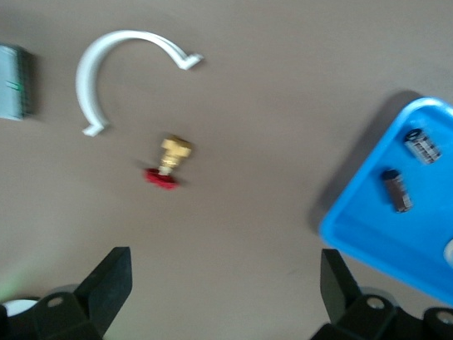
**Question:** Is the capacitor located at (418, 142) most distant from the right or left edge of the photo?
[a] right
[b] left
**Answer:** [b]

**Question:** A crop window starts centred on the image; to move it farther from the capacitor, should it slide left or right?
[a] right
[b] left
**Answer:** [b]

**Question:** Would you need to add to the white curved bracket's x-coordinate to reach the centre's x?
[a] yes
[b] no
**Answer:** [a]

**Question:** If objects in the photo were listed from top to bottom, which of the white curved bracket or the capacitor would come later?
[a] the capacitor
[b] the white curved bracket
**Answer:** [a]

**Question:** Which side of the white curved bracket do I nudge, left or right, so it ends up farther from the middle of the image?
[a] left
[b] right
**Answer:** [b]

